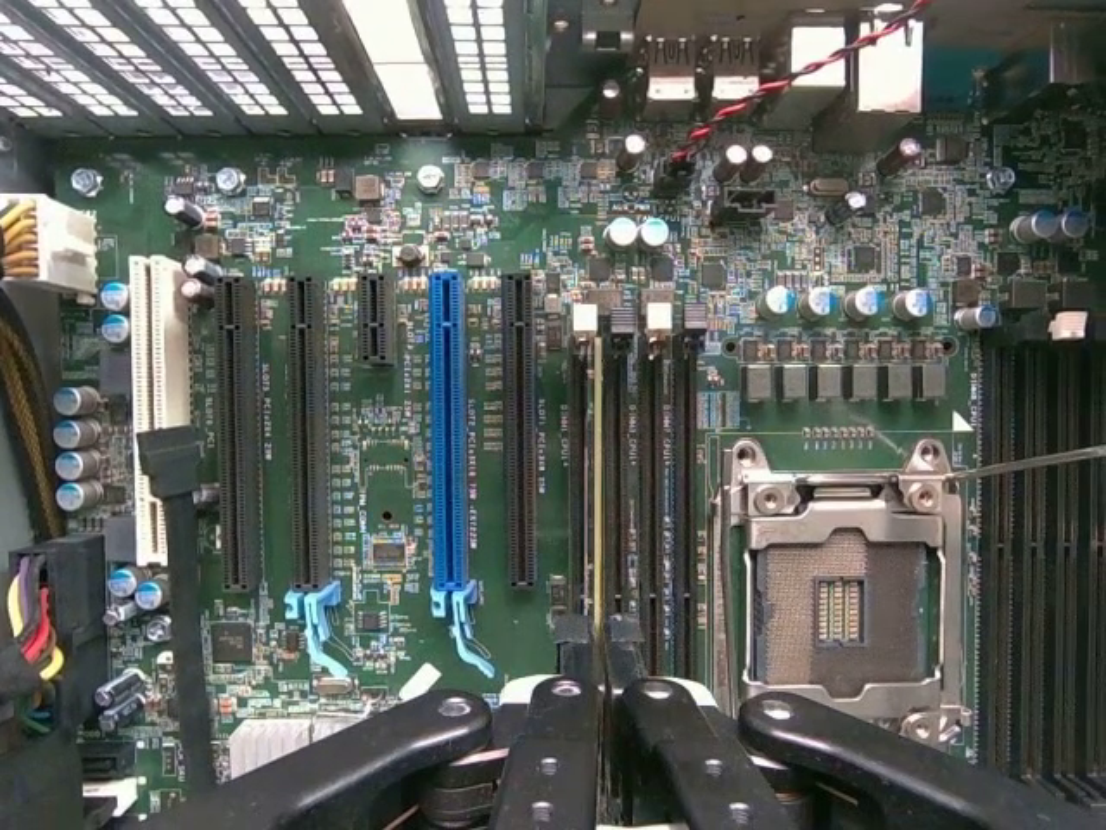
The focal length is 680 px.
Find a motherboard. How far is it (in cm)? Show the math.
Position in the image: (505, 384)
Endpoints: (73, 479), (976, 443)
Span in pixels = √((976 − 73)² + (479 − 443)²) = 904 px
Physical span ≈ 26.7 cm
Depth = focal length × physical span ÷ span in pixels = 680 × 26.7 ÷ 904 = 20.1 cm
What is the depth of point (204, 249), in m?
0.198
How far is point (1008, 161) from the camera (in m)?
0.204
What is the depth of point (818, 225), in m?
0.203
